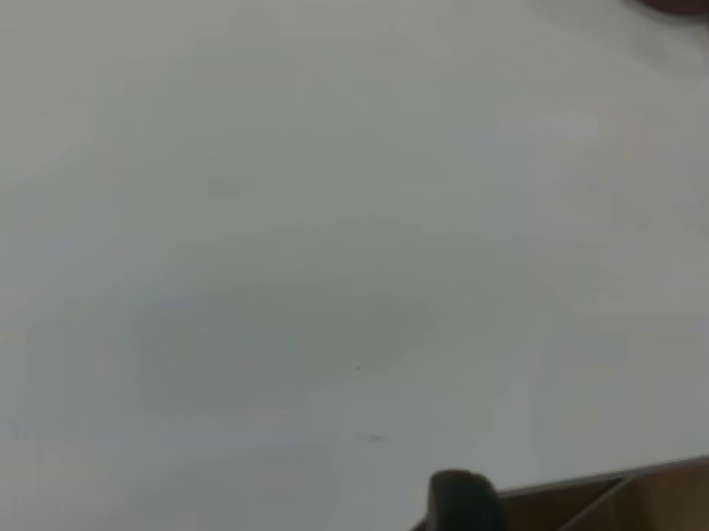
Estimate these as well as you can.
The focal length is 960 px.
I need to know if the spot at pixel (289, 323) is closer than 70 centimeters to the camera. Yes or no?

Yes

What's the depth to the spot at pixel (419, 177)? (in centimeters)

54.3 centimeters

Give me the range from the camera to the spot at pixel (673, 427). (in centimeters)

48.8 centimeters

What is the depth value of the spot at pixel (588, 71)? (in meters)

0.573 meters

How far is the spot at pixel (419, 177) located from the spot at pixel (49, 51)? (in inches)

9.1 inches

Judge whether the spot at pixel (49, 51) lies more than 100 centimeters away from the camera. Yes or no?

No

